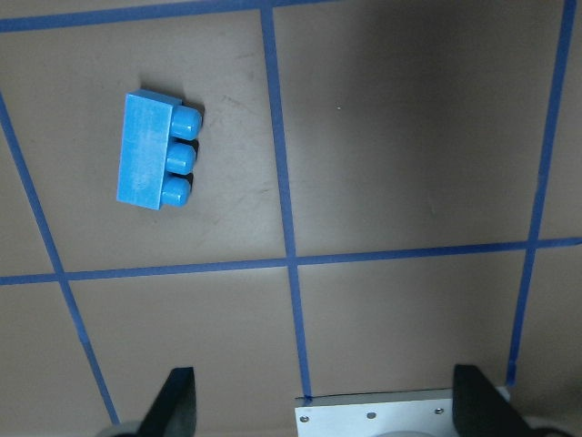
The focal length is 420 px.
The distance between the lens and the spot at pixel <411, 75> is 0.350 meters.
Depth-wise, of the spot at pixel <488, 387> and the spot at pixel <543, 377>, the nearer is the spot at pixel <488, 387>.
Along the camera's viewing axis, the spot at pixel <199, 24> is 0.330 meters out.
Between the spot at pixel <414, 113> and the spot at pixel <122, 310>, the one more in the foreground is the spot at pixel <414, 113>.
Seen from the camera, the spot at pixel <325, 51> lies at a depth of 0.341 meters.
